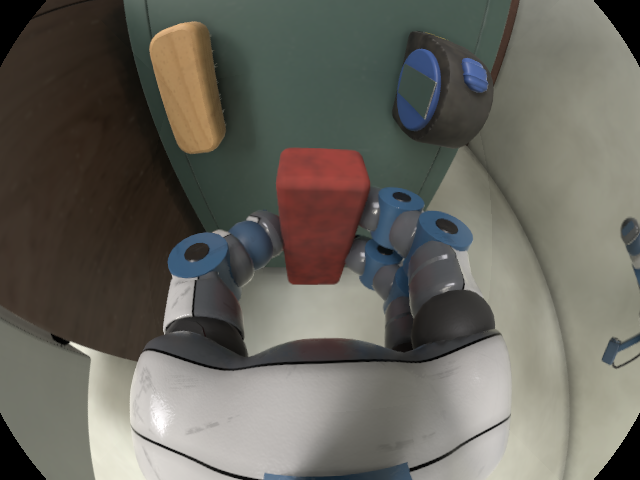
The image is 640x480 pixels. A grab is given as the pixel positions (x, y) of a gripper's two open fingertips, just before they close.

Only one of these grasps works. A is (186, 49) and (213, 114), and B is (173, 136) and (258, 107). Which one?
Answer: B

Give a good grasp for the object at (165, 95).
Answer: [[167, 122], [249, 55]]

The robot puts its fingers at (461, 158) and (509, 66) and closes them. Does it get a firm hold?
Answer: No

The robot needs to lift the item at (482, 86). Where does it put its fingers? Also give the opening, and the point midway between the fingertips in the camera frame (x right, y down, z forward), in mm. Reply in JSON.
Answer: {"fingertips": [[424, 146], [452, 25]], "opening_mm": 86, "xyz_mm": [71, -89, 95]}

